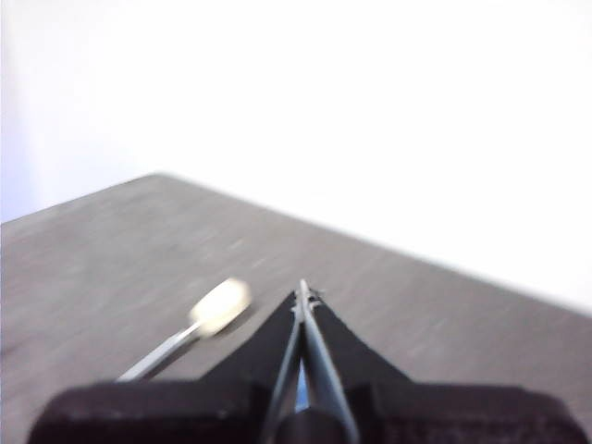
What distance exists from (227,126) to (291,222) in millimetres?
268

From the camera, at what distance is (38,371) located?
1.743 ft

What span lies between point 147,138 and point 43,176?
486 millimetres

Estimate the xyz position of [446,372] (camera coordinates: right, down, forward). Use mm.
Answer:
(198, 210, 581)

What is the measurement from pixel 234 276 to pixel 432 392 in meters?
0.708

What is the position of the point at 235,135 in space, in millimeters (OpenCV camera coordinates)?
(-157, -197, 961)

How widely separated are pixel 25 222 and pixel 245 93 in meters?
0.523

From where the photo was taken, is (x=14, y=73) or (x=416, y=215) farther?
(x=14, y=73)

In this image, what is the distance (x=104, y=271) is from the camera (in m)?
0.729

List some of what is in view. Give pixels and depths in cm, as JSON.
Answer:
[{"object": "brush", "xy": [199, 324], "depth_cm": 59.8}]

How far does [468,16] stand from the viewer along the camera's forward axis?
642 mm

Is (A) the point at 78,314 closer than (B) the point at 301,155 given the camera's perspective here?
Yes

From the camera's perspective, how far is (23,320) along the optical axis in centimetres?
60.7

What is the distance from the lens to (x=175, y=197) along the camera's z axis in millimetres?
1015

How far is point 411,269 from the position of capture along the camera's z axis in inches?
31.79

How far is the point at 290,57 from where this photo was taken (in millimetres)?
820

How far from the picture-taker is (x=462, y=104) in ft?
2.280

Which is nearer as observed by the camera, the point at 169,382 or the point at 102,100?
the point at 169,382
